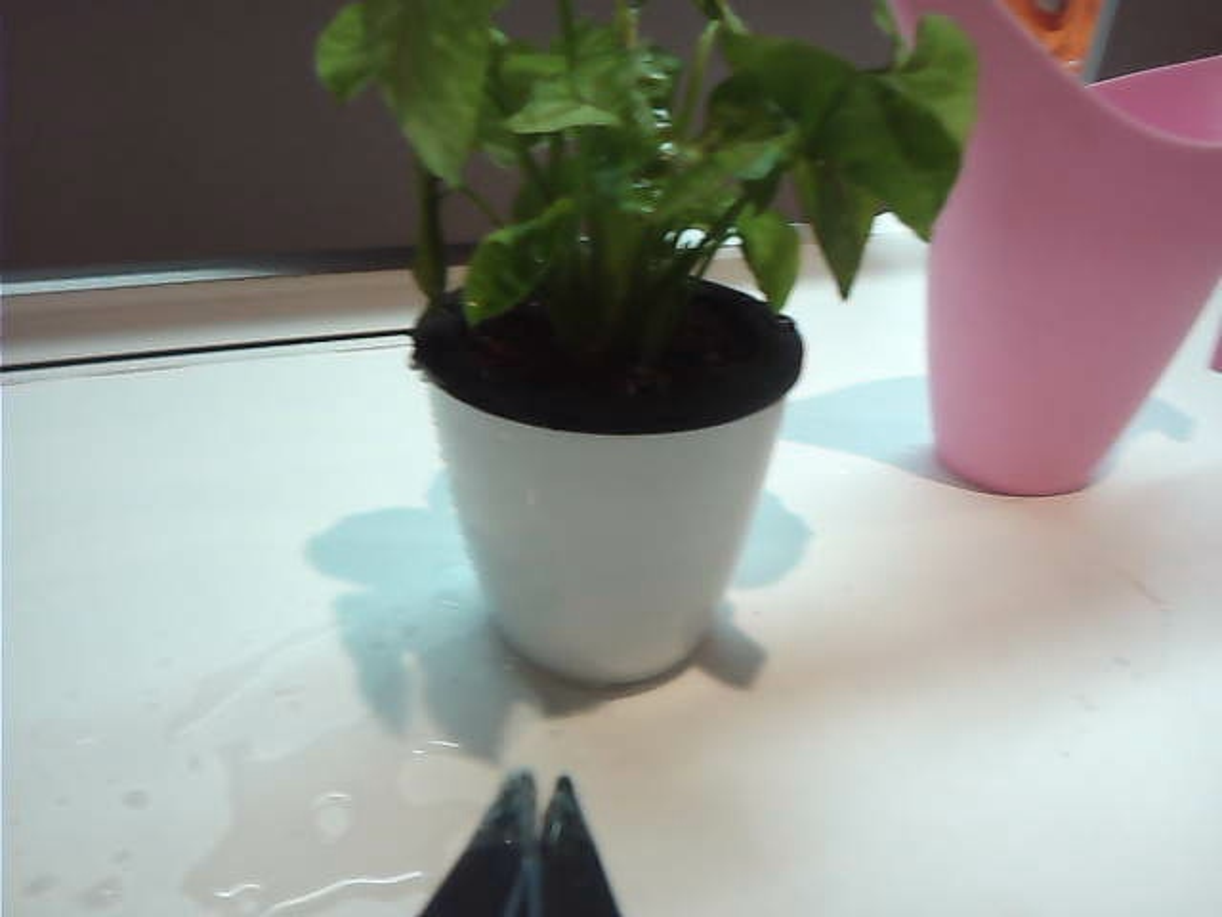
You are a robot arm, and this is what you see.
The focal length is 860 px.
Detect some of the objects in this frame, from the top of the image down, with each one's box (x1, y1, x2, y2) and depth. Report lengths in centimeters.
- potted green plant: [317, 0, 976, 682]; 26.8 cm
- pink plastic watering can: [892, 0, 1222, 495]; 37.5 cm

